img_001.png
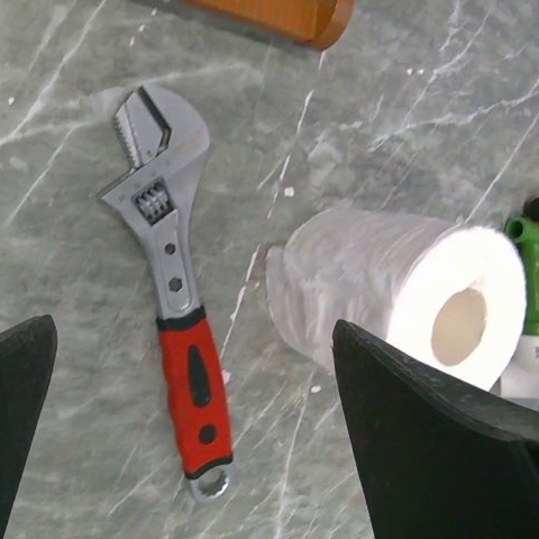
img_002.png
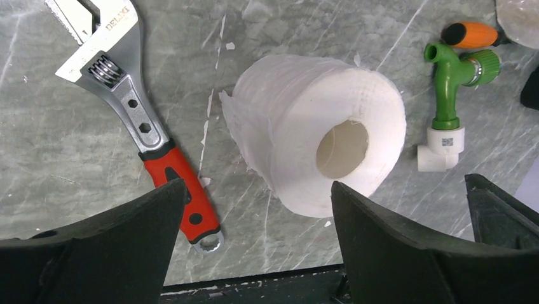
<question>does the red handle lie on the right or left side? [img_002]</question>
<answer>Left.</answer>
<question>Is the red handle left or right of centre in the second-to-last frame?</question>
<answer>Left.</answer>
